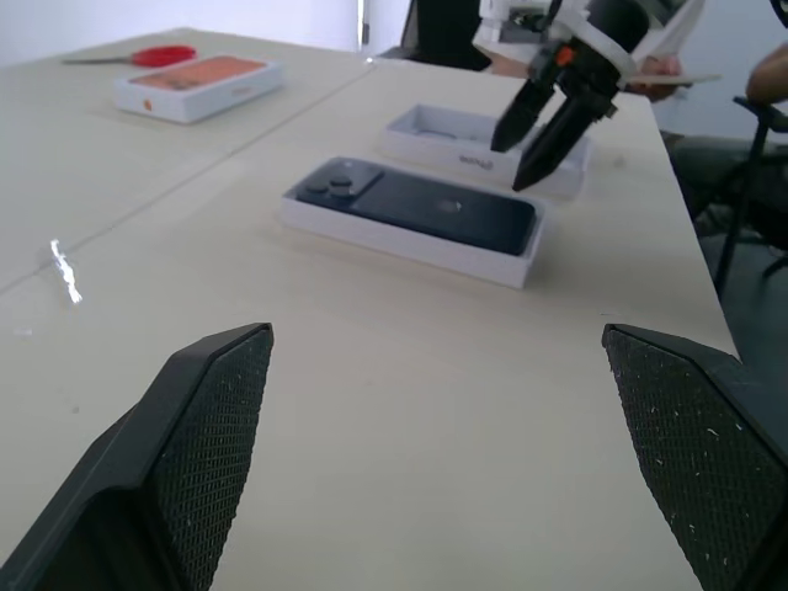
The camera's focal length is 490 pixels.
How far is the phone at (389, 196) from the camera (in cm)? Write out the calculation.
Actual size ≈ 16.1 cm
Endpoints: (309, 176), (531, 232)
Size in the image = √((531 − 309)² + (232 − 176)²) = 229 px
Depth = focal length × actual size / size in the image = 490 × 16.1 / 229 = 34.4 cm
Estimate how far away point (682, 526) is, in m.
0.076
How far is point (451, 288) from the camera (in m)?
0.291
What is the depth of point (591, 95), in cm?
30.8
